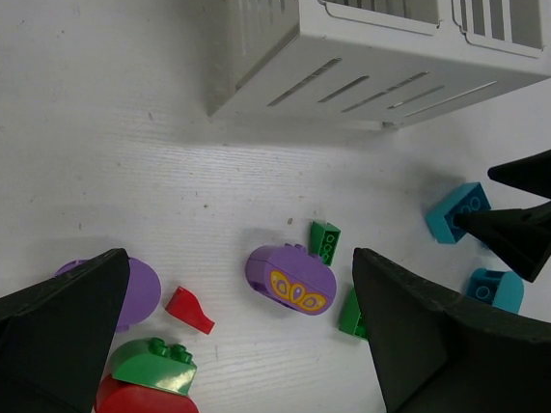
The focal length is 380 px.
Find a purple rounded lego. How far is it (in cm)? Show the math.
Position in the image: (287, 275)
Endpoints: (251, 254), (334, 296)
Apparent span = sqrt((334 - 251)^2 + (296 - 254)^2) = 93 px
Real span: about 6.8 cm
Depth = focal length * real span / apparent span = 380 * 6.8 / 93 = 27.8 cm
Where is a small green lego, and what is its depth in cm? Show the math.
Position in the image: (323, 234)
Endpoints: (311, 239), (336, 246)
Apparent span = sqrt((336 - 311)^2 + (246 - 239)^2) = 26 px
Real span: about 2.1 cm
Depth = focal length * real span / apparent span = 380 * 2.1 / 26 = 30.7 cm
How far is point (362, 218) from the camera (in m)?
0.333
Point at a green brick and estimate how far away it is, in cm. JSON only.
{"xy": [351, 323], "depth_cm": 30.4}
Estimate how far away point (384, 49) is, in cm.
18.4
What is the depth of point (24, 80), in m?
0.231
